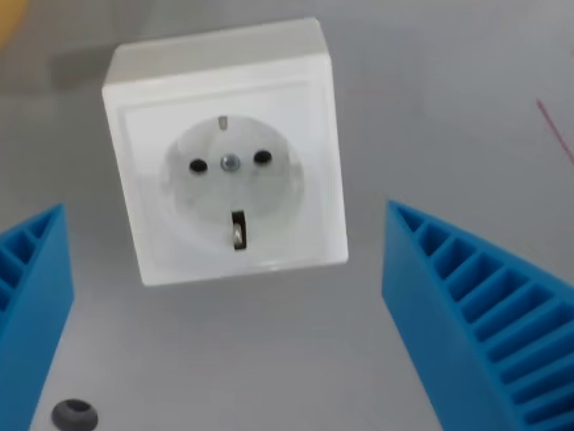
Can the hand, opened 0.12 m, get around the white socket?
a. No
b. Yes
b
